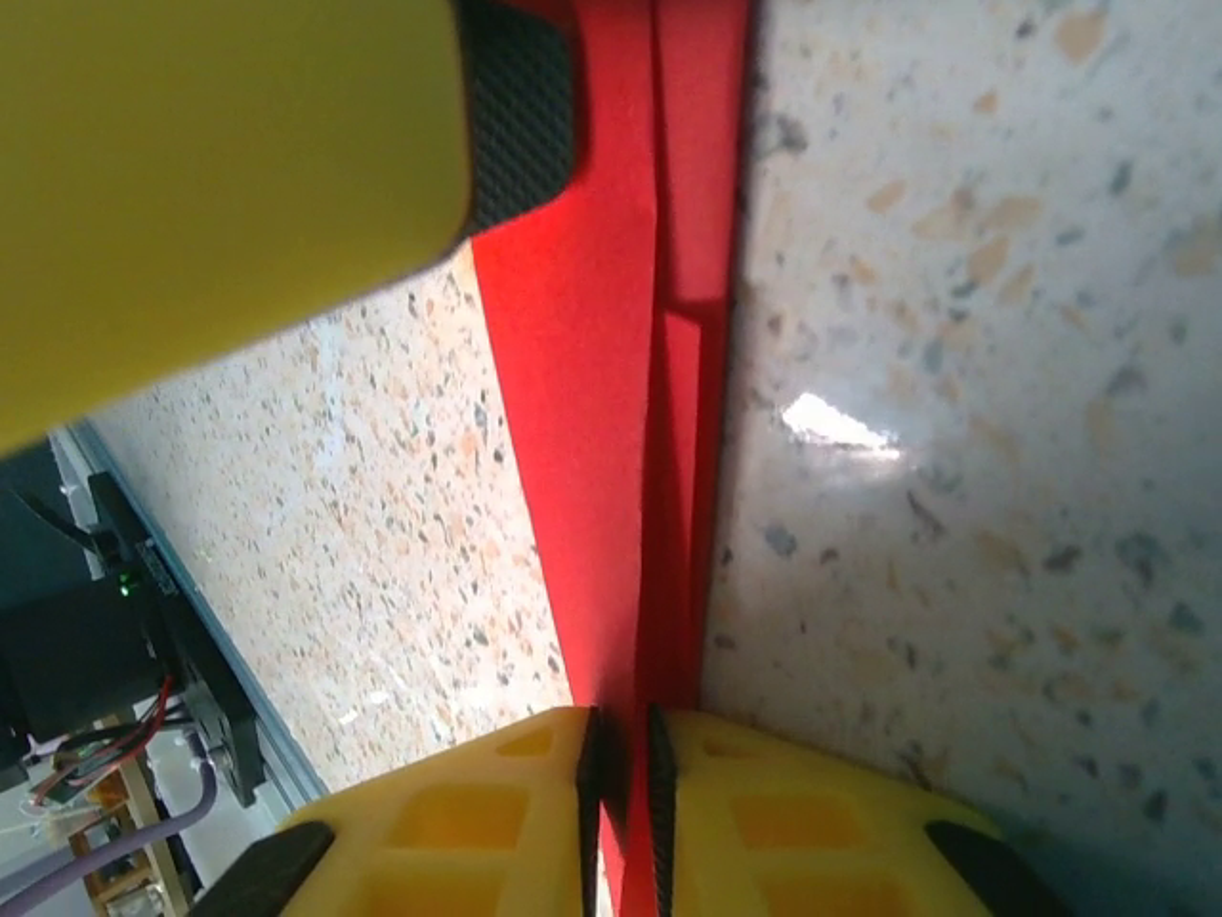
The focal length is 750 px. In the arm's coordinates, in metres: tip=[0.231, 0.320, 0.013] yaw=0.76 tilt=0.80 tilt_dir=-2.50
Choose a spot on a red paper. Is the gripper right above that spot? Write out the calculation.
Red paper: pixel (604, 285)
Where the gripper would land: (624, 743)
Gap right in the picture ≈ -0.003 m
Gap up in the picture ≈ 0.055 m
Picture right, in the arm's axes = (cos(yaw), sin(yaw)) = (cos(0.76), sin(0.76)) = (0.725, 0.689)
Picture up, in the arm's axes = (-sin(yaw), cos(yaw)) = (-0.689, 0.725)
Move = gap right * picture right + gap up * picture up = -0.003 * (0.725, 0.689) + 0.055 * (-0.689, 0.725) = (-0.040, 0.038) m
Target = tip + move = (0.231, 0.320) + (-0.040, 0.038) = (0.191, 0.358) m
Length of the move = sqrt((-0.040)^2 + 0.038^2) = 0.055 m
Lined up (within 0.02 m)? 0.055 >= 0.02, so no
